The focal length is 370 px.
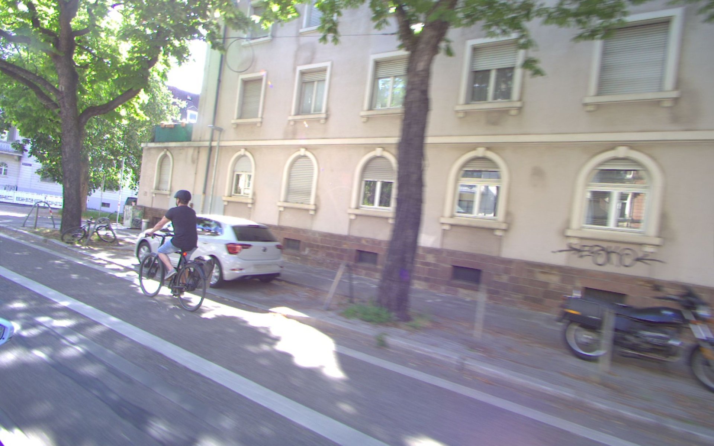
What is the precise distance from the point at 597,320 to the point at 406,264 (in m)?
2.79

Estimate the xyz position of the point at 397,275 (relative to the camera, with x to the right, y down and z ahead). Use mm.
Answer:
(629, 665, 5927)

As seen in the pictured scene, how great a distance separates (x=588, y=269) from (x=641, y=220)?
1.58 metres

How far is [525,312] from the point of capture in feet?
28.7

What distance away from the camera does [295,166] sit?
43.2 ft

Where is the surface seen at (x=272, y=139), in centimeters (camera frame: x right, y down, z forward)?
(-318, -334, 1362)

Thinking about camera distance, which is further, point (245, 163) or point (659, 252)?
point (245, 163)

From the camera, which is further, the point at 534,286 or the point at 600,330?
the point at 534,286

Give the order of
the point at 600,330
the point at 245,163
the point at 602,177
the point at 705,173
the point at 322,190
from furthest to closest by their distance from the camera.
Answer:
the point at 245,163 > the point at 322,190 > the point at 602,177 > the point at 705,173 > the point at 600,330

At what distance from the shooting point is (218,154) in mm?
15107

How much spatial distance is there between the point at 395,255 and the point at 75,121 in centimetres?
1245

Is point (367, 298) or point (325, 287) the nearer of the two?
point (367, 298)

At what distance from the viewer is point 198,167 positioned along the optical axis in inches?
623

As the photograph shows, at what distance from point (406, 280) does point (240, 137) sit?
36.4 feet

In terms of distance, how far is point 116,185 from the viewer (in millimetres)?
26695

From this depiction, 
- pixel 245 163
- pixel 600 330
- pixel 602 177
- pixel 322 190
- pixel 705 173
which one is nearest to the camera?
pixel 600 330

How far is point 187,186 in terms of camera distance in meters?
16.2

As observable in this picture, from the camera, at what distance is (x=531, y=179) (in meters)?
9.05

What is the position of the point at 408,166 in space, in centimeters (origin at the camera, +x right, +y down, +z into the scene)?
(82, -105, 602)

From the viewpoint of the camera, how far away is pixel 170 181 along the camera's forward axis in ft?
55.1

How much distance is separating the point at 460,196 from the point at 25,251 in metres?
11.7

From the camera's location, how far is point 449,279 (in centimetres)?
989

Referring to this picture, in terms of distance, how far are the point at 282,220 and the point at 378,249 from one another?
4.12 metres
